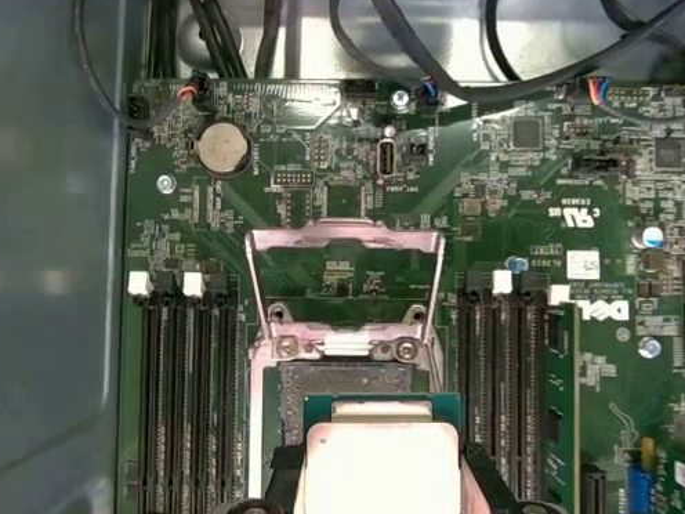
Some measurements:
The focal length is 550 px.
In this picture, how far from the camera is the green memory stick? No need to be exact. 19 centimeters from the camera.
